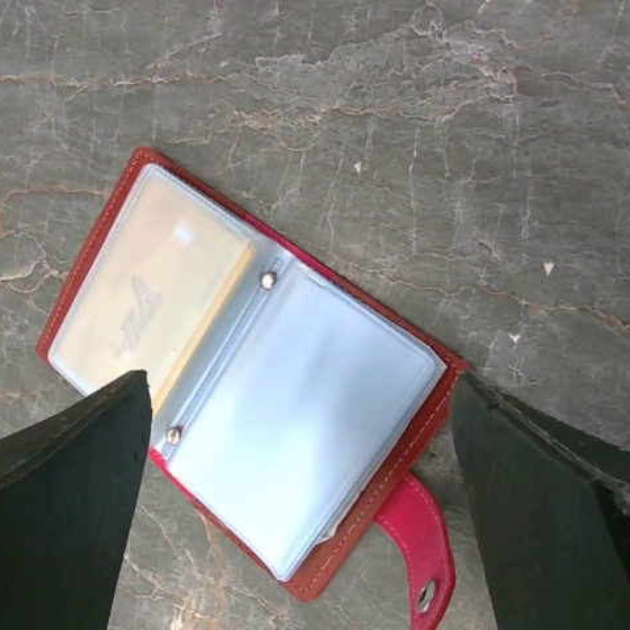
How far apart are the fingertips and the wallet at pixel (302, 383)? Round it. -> 5 centimetres
